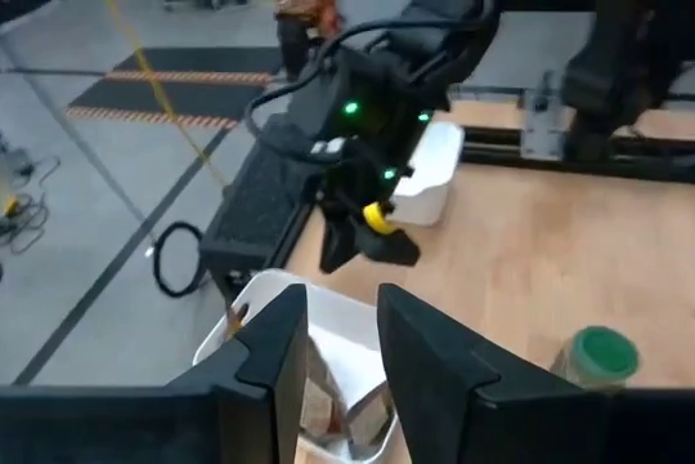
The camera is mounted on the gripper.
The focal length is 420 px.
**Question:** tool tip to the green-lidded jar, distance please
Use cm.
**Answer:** Approx. 30.9 cm.

